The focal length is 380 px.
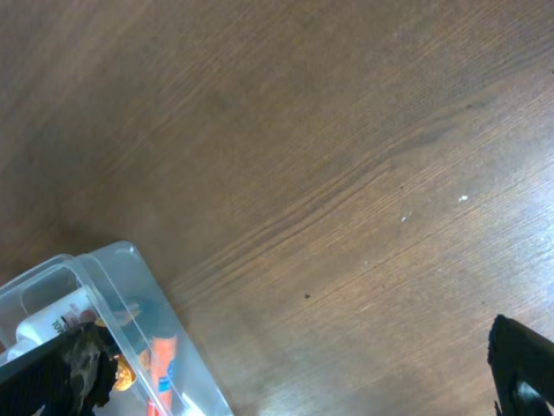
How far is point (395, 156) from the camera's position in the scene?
1.140ft

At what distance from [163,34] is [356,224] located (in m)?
0.27

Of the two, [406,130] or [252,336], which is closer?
[406,130]

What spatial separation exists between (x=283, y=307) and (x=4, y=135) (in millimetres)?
387

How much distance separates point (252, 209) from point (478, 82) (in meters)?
0.24

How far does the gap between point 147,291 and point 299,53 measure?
0.973ft

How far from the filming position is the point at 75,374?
0.08 metres

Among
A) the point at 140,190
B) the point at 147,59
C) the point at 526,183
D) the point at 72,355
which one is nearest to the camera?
the point at 72,355

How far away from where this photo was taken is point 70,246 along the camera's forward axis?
1.498ft

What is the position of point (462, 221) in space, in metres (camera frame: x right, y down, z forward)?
(0.173, 0.012, 0.345)

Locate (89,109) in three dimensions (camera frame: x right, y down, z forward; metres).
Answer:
(-0.206, -0.108, 0.411)

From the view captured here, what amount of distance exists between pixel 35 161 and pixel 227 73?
0.856 feet

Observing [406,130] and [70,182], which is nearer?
[406,130]

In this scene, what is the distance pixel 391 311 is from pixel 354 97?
215 mm

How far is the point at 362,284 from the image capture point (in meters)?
0.38

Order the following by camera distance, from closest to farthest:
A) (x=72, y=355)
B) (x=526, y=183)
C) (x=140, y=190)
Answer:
(x=72, y=355) → (x=526, y=183) → (x=140, y=190)

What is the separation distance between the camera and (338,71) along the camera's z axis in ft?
1.12

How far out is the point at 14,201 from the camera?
463 millimetres

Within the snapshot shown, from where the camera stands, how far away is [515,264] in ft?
1.12

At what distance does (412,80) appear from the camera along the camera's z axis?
1.084 ft

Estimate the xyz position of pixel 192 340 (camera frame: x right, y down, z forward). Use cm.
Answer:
(-10.0, 15.6, 44.4)

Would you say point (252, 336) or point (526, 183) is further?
point (252, 336)

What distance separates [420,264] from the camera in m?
0.36
